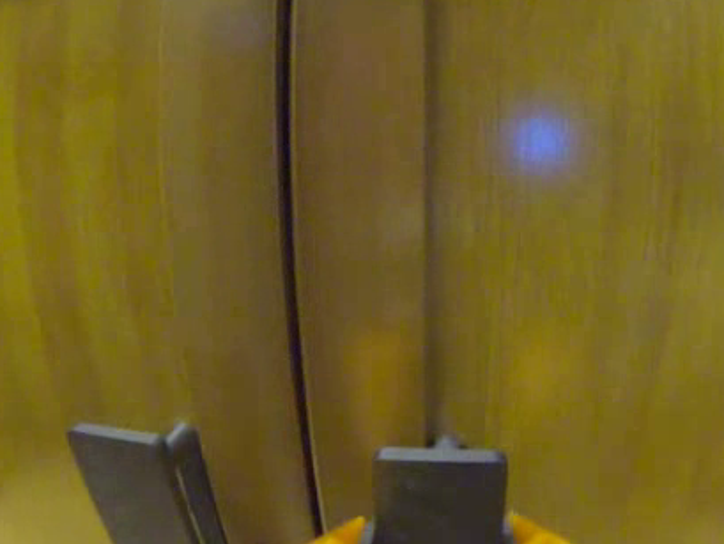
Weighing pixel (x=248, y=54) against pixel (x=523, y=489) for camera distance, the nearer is pixel (x=248, y=54).
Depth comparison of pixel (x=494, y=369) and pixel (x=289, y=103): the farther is pixel (x=494, y=369).
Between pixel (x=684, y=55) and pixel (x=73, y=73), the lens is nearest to pixel (x=684, y=55).
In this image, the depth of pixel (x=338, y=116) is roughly 123 mm.
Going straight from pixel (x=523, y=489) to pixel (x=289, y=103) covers 140 mm.
